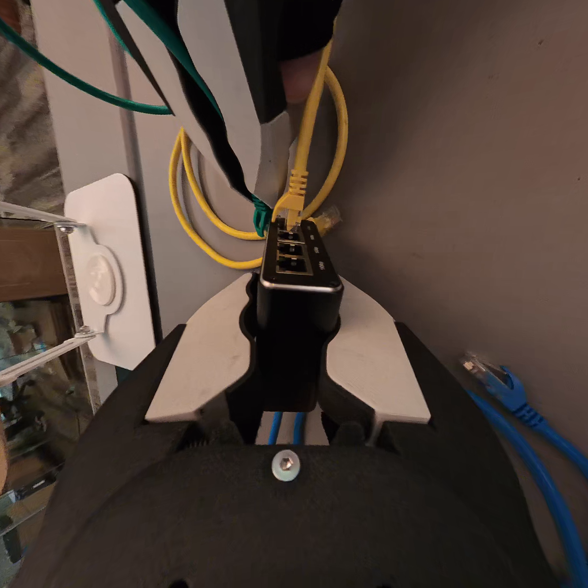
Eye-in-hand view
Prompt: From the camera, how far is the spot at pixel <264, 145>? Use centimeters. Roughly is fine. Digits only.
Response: 10

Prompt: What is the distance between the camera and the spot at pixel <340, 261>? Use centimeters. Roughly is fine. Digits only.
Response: 16

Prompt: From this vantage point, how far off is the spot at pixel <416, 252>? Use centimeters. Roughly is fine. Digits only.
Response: 14

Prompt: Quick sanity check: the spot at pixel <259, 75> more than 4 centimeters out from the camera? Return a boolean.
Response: True

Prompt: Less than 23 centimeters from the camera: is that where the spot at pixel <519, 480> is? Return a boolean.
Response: True

